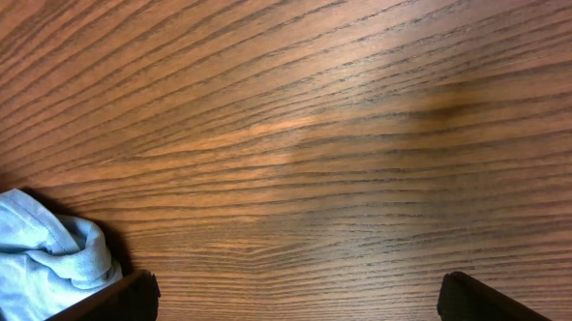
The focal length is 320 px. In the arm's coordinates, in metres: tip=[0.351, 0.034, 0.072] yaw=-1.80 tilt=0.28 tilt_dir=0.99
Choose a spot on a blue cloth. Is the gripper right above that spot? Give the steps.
Blue cloth: at (54, 266)
Where the gripper would land: (338, 190)
Offset right in the picture ≈ -0.182 m
Offset up in the picture ≈ -0.063 m
Picture right, in the arm's axes = (cos(yaw), sin(yaw)) = (cos(-1.80), sin(-1.80)) = (-0.227, -0.974)
Picture up, in the arm's axes = (-sin(yaw), cos(yaw)) = (0.974, -0.227)
Move = offset right · picture right + offset up · picture up = -0.182 · (-0.227, -0.974) + (-0.063) · (0.974, -0.227) = (-0.020, 0.192) m
Goal = tip + move = (0.351, 0.034) + (-0.020, 0.192) = (0.331, 0.226) m
Length of the move = √((-0.020)² + 0.192²) = 0.193 m
Lined up (within 0.02 m)? 0.193 ≥ 0.02, so no
